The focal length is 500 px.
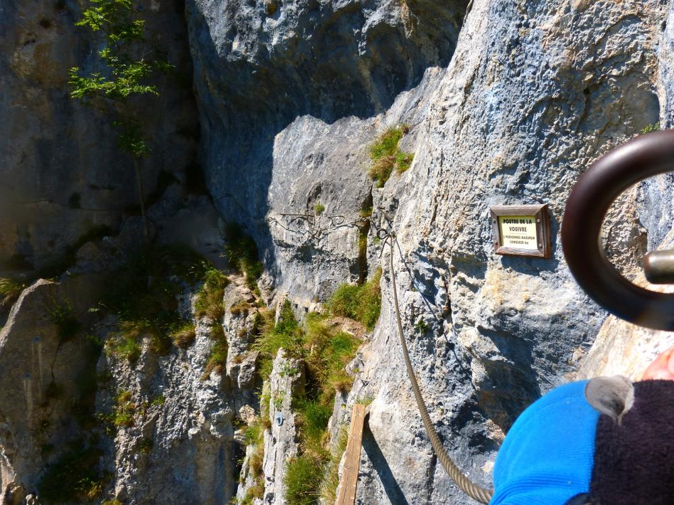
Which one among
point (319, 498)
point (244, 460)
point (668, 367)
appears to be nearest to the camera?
point (668, 367)

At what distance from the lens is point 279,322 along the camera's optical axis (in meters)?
7.40

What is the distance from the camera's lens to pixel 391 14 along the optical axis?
6.23 metres

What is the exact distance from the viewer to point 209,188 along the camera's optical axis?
10289mm

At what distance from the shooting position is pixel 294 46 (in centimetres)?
741

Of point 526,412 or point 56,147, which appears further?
point 56,147

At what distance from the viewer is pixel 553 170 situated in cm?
283

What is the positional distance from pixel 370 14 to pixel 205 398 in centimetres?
616

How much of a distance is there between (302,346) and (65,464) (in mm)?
5376

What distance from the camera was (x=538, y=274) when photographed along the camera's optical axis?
9.53 ft

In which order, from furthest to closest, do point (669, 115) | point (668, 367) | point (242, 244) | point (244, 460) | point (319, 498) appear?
point (242, 244) > point (244, 460) > point (319, 498) > point (669, 115) > point (668, 367)

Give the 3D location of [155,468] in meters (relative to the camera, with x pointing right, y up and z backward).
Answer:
(-2.98, -3.54, -8.16)

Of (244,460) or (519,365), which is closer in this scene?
(519,365)

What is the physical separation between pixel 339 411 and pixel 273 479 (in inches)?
58.7

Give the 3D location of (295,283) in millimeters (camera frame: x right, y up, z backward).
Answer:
(-633, -468, -7598)

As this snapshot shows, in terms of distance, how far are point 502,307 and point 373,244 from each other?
331cm

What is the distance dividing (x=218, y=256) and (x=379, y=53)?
15.1 feet

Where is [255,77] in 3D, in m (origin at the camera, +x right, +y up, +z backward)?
(-1.37, 2.95, -8.38)

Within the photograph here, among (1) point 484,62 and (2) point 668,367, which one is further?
(1) point 484,62

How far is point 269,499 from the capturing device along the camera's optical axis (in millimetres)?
6047

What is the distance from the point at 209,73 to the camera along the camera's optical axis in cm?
932

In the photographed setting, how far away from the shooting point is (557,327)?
2785mm

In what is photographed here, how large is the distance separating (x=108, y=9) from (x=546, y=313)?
375 inches
